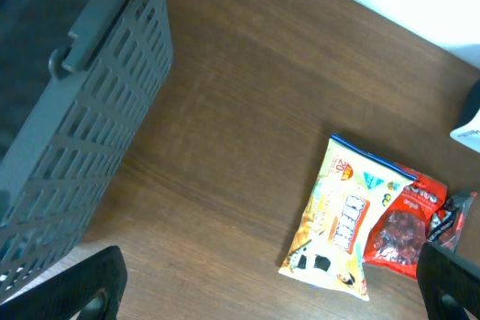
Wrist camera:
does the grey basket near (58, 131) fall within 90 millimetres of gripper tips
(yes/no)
no

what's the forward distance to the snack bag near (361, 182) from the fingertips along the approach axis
30.2 centimetres

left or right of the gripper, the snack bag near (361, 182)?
right

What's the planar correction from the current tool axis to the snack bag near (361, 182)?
12.7 centimetres right and 15.3 centimetres down

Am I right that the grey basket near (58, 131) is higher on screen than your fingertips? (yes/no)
yes

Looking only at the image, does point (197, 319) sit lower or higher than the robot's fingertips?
lower

